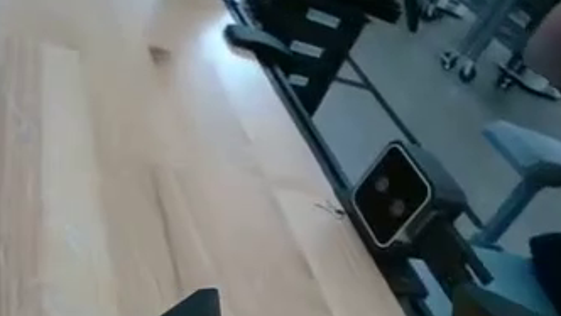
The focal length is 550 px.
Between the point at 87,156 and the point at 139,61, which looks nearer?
the point at 87,156

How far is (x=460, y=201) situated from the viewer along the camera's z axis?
269 millimetres

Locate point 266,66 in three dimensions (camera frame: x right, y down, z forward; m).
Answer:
(-0.011, -0.069, 0.427)

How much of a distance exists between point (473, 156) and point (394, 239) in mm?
2514

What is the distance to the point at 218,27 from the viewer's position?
0.45 metres

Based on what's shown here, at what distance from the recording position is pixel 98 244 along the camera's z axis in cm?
21.2

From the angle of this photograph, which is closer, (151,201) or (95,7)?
(151,201)

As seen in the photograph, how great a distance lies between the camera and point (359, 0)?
67.9 centimetres

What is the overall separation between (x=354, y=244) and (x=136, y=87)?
15.3 centimetres

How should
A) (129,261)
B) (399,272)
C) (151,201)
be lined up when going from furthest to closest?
1. (399,272)
2. (151,201)
3. (129,261)

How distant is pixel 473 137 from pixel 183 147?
2769 mm

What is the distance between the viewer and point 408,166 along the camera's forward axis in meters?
0.27

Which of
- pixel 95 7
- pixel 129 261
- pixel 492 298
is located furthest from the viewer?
pixel 95 7

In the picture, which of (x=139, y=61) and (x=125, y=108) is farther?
(x=139, y=61)

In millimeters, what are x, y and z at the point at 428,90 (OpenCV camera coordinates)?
(835, -376, 3132)

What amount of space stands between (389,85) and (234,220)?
9.034 feet

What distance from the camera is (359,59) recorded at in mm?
3026

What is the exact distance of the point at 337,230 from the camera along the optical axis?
28.8 centimetres

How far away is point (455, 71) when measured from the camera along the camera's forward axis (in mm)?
3662

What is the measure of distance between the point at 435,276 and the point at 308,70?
0.47 m

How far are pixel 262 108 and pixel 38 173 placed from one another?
6.56 inches

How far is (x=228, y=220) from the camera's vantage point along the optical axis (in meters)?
0.26

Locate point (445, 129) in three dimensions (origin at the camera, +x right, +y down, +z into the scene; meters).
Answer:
(0.823, -0.140, 2.754)
